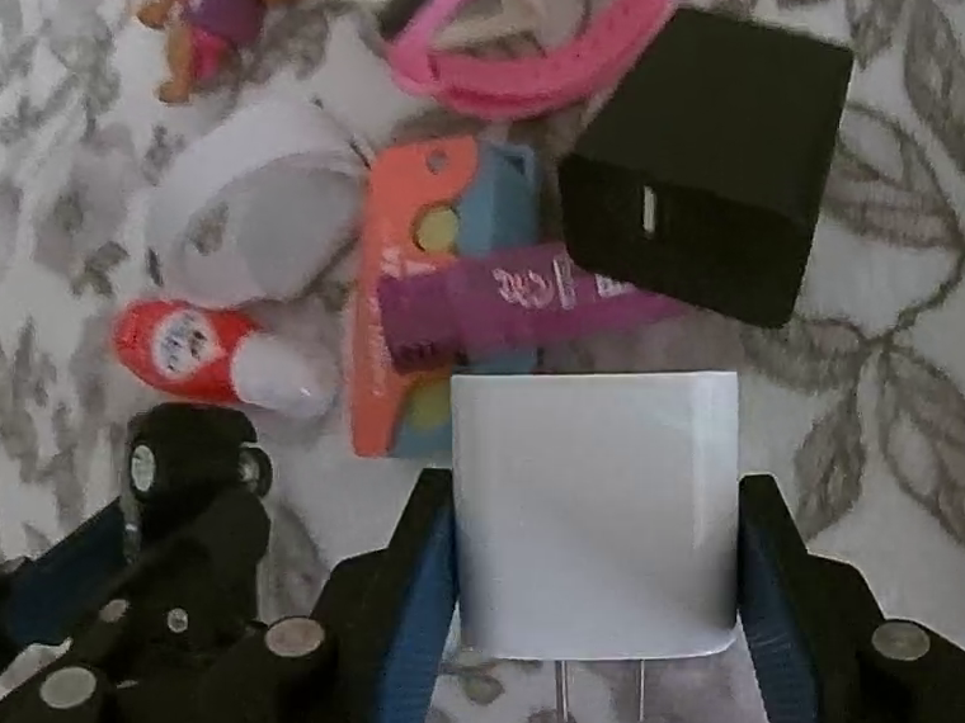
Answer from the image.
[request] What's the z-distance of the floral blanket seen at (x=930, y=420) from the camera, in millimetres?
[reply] 139 millimetres.
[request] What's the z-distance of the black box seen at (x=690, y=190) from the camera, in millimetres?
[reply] 118 millimetres.
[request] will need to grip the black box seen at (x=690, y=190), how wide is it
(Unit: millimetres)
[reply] 39 millimetres.
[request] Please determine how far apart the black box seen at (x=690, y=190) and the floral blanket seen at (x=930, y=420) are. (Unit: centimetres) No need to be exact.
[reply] 7 centimetres.
